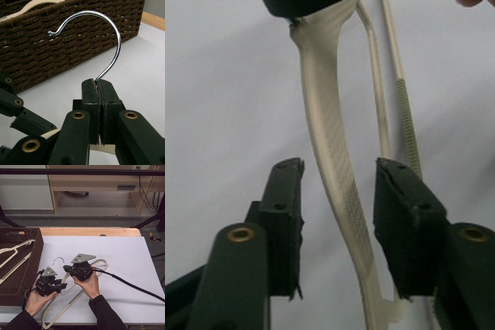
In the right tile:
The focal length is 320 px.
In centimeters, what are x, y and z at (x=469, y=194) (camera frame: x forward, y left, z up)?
(20.3, -8.7, -1.9)

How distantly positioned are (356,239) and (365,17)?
0.222 m

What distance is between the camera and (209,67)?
0.675ft

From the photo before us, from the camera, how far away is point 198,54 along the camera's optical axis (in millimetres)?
209

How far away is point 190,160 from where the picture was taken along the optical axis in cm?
17.3

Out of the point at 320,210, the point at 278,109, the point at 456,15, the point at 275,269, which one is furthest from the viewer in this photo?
the point at 456,15

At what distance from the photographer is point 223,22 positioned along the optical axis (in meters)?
0.228

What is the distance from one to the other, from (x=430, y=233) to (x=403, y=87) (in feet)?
0.580

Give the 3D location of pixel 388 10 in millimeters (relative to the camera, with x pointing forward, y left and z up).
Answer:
(275, -50, 133)

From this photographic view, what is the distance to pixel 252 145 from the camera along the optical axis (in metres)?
0.186

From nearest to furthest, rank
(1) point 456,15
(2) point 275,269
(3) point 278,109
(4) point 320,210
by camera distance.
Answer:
(2) point 275,269
(4) point 320,210
(3) point 278,109
(1) point 456,15

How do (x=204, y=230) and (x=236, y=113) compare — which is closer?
(x=204, y=230)

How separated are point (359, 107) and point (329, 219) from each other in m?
0.084

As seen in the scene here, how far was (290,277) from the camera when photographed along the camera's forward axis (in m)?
0.078

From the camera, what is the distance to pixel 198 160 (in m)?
0.174

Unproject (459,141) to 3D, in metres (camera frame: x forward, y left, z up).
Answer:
(0.222, -0.088, 0.016)

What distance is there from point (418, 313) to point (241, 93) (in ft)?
0.539

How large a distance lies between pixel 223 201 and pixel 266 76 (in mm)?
95

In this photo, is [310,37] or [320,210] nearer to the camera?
[310,37]

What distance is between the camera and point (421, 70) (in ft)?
0.816

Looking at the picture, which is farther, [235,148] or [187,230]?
[235,148]

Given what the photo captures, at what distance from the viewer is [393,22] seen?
0.886 feet
